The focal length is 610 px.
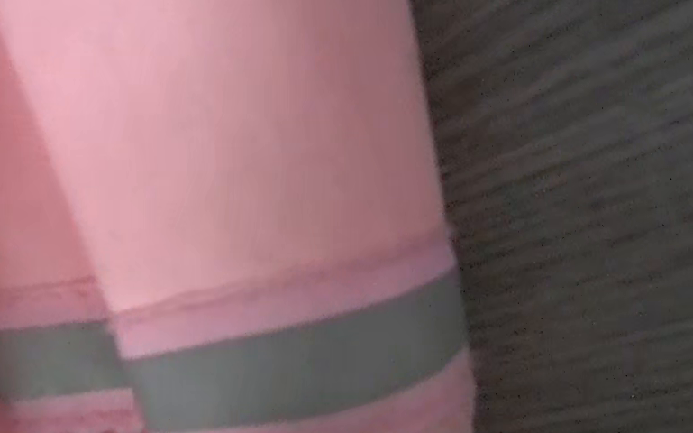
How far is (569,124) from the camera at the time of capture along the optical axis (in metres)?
0.089

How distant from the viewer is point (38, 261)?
76 mm

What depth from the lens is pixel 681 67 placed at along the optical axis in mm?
83

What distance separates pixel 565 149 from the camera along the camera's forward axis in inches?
3.52

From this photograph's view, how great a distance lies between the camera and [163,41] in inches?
2.48

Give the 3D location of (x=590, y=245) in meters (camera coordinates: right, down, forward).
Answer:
(0.035, 0.004, 0.089)

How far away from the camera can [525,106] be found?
0.092m

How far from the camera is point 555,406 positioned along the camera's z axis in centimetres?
9.2

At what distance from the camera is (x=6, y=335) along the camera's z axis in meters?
0.077

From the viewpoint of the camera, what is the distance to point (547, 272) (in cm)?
9.1
